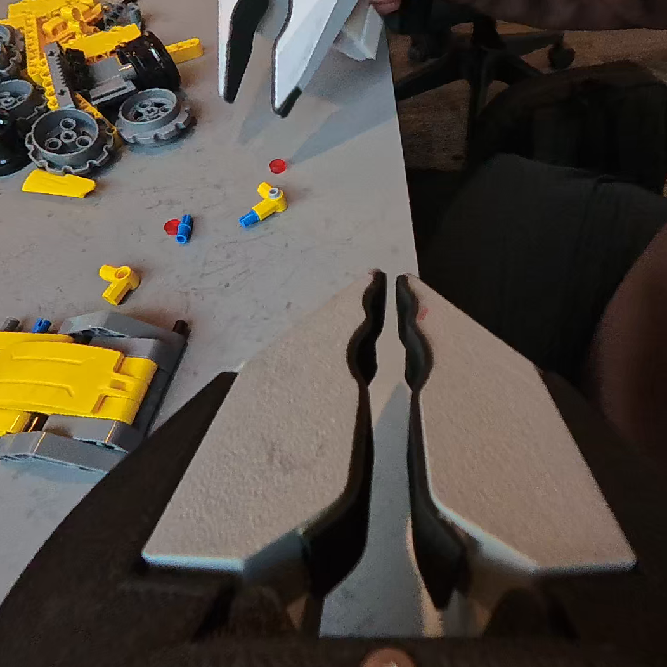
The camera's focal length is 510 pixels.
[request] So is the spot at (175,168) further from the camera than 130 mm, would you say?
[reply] Yes.
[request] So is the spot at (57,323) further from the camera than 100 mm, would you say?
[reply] Yes.
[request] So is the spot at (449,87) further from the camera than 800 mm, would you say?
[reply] Yes.
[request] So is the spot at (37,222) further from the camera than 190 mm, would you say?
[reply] Yes.
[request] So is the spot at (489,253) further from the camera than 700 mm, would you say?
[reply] No.
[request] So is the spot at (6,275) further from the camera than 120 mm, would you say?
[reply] Yes.
